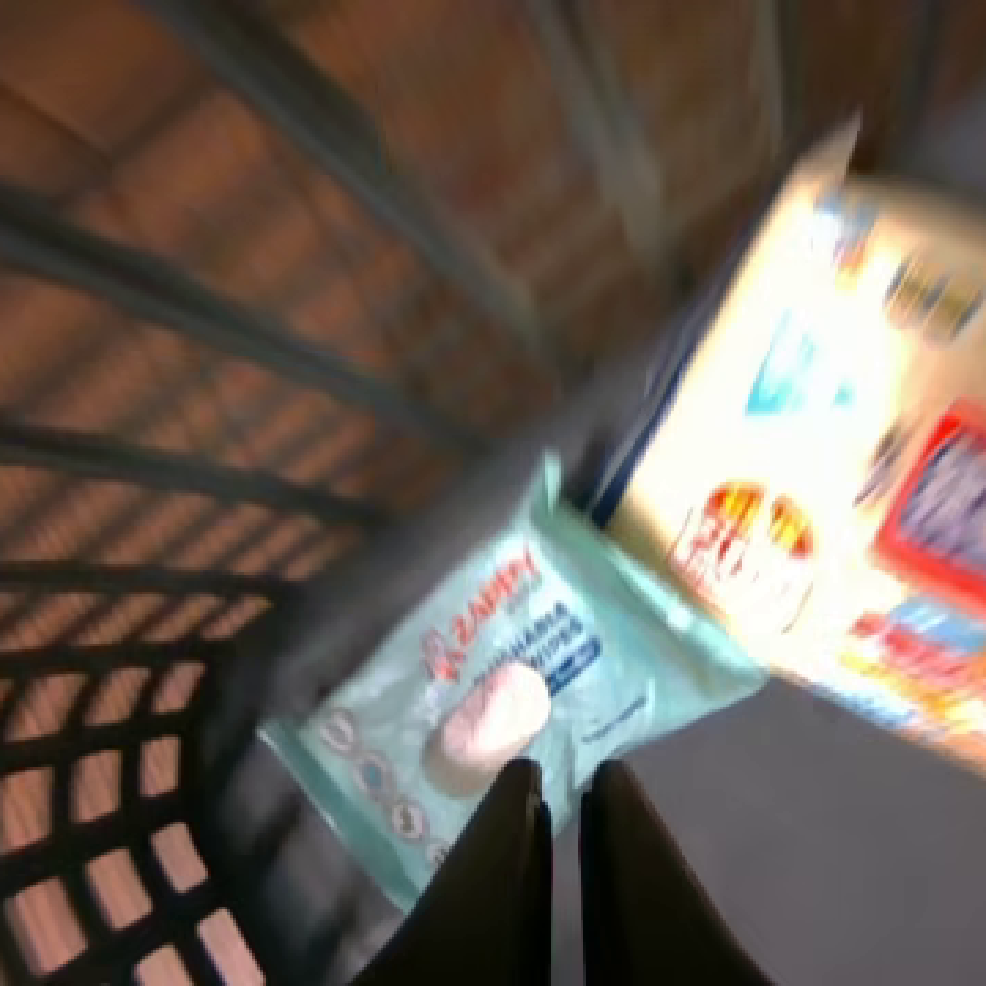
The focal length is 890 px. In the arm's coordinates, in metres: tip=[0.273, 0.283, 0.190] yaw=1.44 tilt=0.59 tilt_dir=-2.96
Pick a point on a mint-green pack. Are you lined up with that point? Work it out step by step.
Mint-green pack: pixel (554, 658)
Spot straight below the gripper: (662, 678)
Error right in the picture ≈ -0.028 m
Error up in the picture ≈ 0.005 m
Picture right, in the arm's axes = (cos(yaw), sin(yaw)) = (cos(1.44), sin(1.44)) = (0.130, 0.991)
Picture up, in the arm's axes = (-sin(yaw), cos(yaw)) = (-0.991, 0.130)
Move = error right × picture right + error up × picture up = -0.028 × (0.130, 0.991) + 0.005 × (-0.991, 0.130) = (-0.009, -0.027) m
Goal = tip + move = (0.273, 0.283) + (-0.009, -0.027) = (0.264, 0.256) m
Distance to move = √((-0.009)² + (-0.027)²) = 0.028 m
Lined up (within 0.02 m)? 0.028 ≥ 0.02, so no
